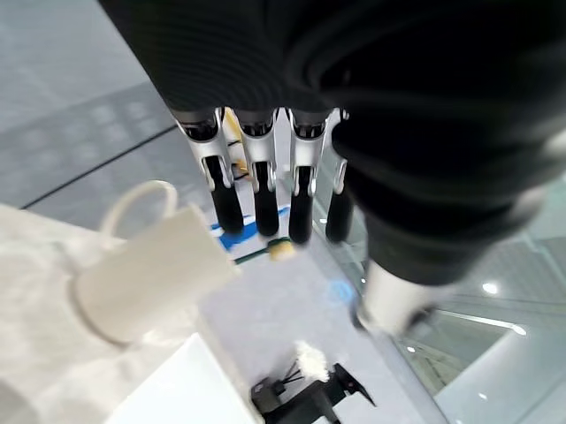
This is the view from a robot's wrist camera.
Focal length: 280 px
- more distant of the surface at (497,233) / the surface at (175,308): The surface at (175,308).
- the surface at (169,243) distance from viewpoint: 10.6 in.
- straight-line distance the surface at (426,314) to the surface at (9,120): 31.0 in.
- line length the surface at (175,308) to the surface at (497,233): 11.3 in.
